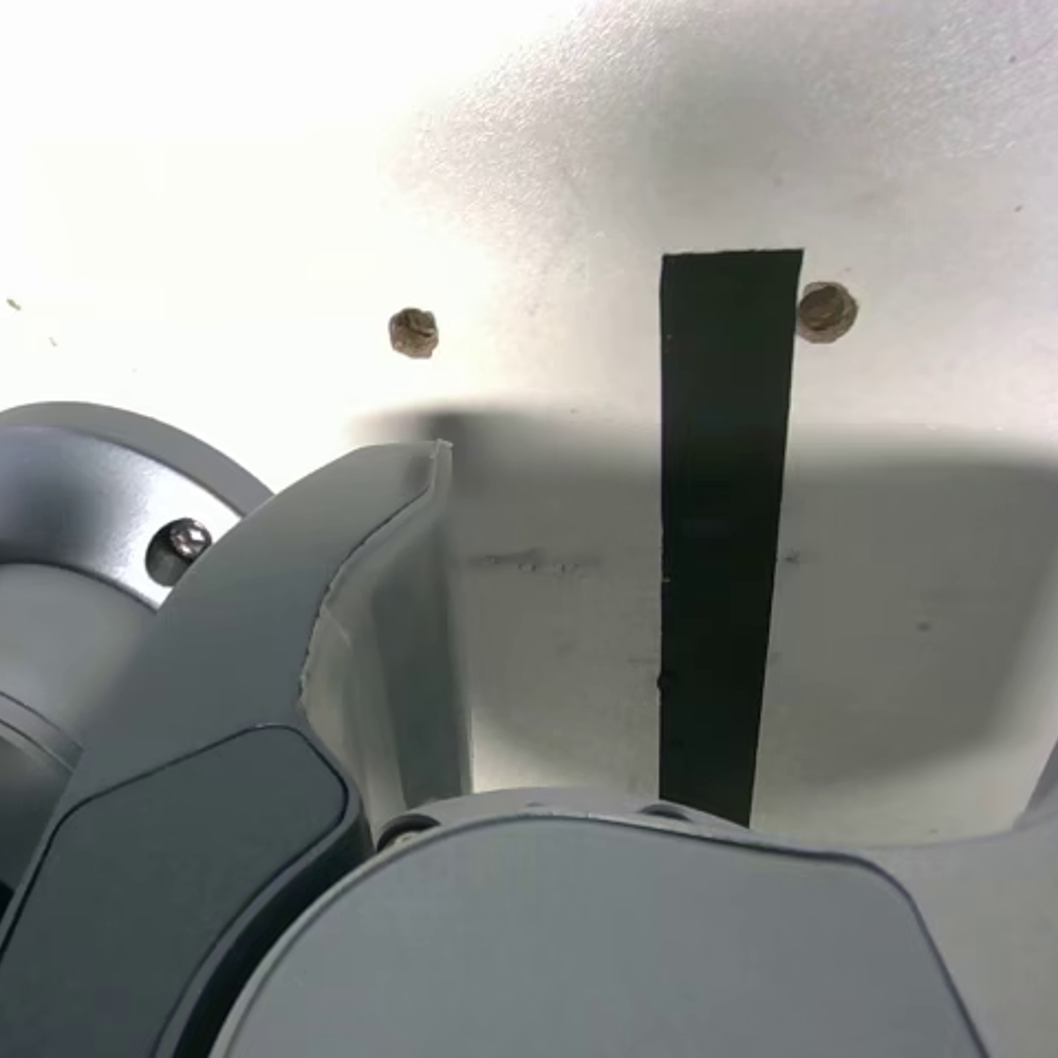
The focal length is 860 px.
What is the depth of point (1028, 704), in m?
0.16
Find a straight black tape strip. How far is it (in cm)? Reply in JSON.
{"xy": [728, 303], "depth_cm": 13.1}
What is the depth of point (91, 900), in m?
0.06
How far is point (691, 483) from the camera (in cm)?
15.0
